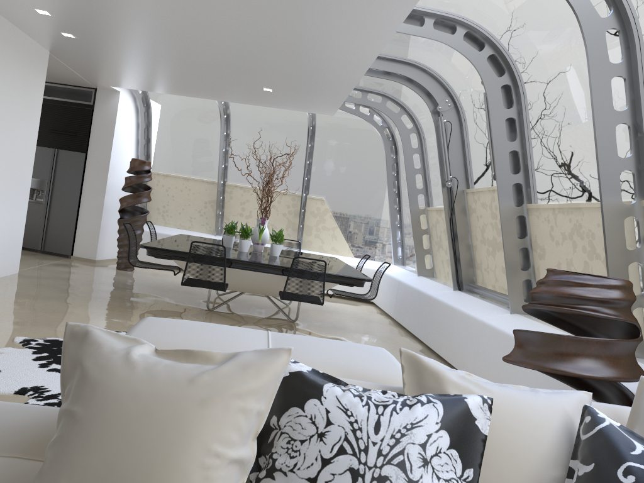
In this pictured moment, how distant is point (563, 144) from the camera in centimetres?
445

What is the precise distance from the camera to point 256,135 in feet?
32.7

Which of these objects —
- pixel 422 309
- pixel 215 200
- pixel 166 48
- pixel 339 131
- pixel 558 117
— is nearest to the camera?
pixel 558 117

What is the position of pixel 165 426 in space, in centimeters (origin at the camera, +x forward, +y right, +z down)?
(117, -33, 39)

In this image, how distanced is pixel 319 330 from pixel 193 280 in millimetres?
1839

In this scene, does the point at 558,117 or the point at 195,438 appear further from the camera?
the point at 558,117

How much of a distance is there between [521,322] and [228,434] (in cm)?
409

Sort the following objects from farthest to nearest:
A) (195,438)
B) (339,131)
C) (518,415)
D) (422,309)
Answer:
1. (339,131)
2. (422,309)
3. (518,415)
4. (195,438)

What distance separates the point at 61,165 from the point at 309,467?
9.48 meters

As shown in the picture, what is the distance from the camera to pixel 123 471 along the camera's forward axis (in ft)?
3.70

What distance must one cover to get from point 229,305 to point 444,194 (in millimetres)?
3111

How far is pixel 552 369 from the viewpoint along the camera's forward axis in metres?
2.65

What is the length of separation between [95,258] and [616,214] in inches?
321

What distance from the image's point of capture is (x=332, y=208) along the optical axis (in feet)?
33.2

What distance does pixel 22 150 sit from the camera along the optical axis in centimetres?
687

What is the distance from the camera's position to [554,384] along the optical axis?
12.5ft

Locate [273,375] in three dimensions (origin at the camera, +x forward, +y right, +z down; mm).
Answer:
(1316, -115, 315)

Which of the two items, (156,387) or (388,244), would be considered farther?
(388,244)

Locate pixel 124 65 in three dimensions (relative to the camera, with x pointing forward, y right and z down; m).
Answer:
(7.32, -2.59, -2.31)

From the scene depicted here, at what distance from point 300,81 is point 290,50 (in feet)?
3.85

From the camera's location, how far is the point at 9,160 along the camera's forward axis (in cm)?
658

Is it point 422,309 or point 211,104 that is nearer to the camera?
point 422,309

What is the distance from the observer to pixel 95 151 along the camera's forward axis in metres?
9.36
